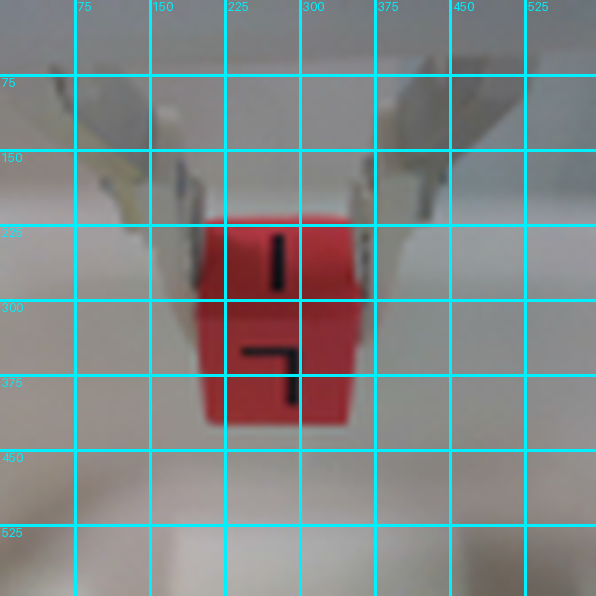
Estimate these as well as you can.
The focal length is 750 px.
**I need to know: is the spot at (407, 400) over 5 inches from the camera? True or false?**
true

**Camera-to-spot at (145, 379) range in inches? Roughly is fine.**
It's about 10 inches away.

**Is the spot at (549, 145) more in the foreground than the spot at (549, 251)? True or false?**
false

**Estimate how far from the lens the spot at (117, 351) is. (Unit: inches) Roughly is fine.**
Around 10 inches.

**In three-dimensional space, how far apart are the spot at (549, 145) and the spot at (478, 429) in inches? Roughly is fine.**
5 inches or so.

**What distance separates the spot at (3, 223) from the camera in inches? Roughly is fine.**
Roughly 10 inches.

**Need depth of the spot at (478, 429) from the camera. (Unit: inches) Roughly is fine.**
It's about 10 inches away.

